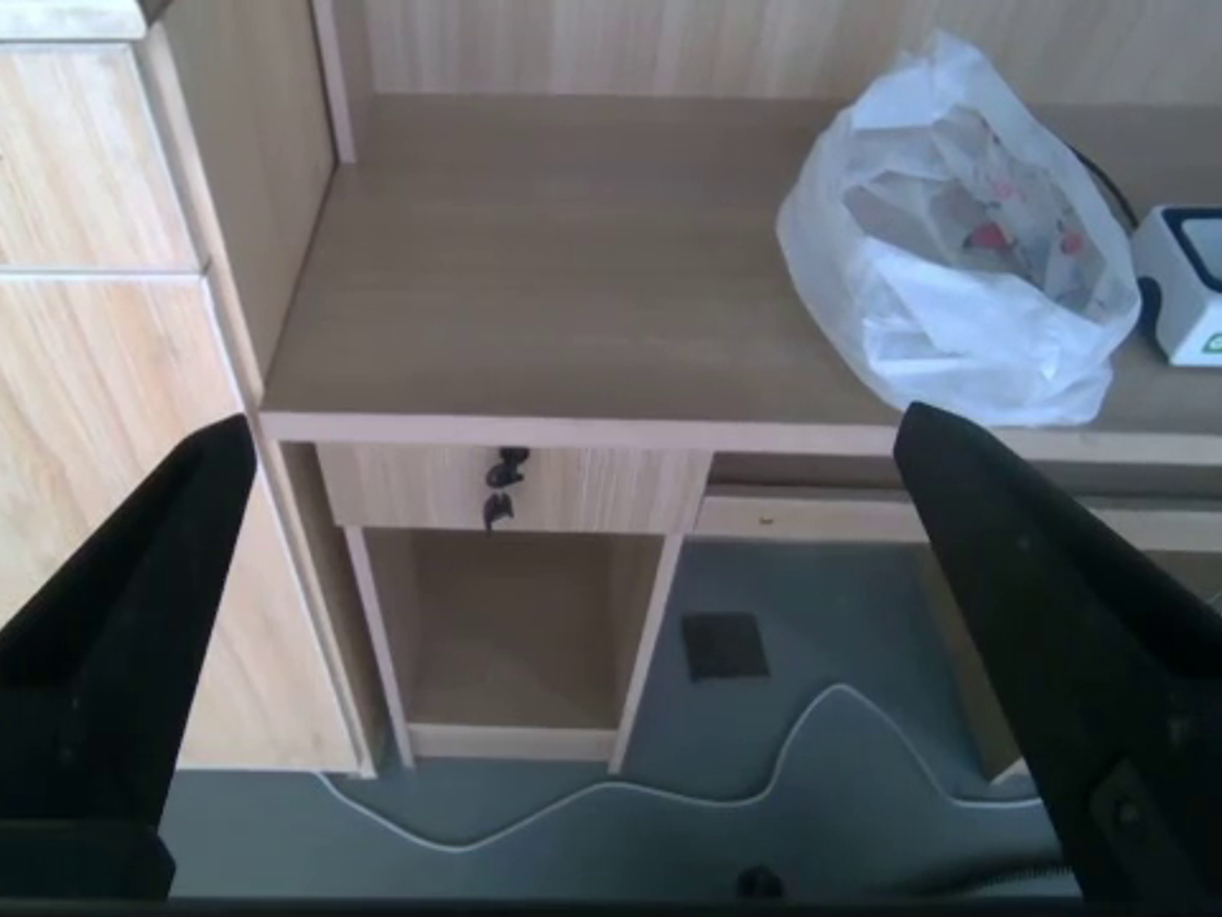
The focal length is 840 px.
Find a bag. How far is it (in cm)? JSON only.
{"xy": [955, 240], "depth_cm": 63.2}
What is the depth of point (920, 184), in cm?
65.8
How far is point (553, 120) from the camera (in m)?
0.741
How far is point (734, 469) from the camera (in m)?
0.594
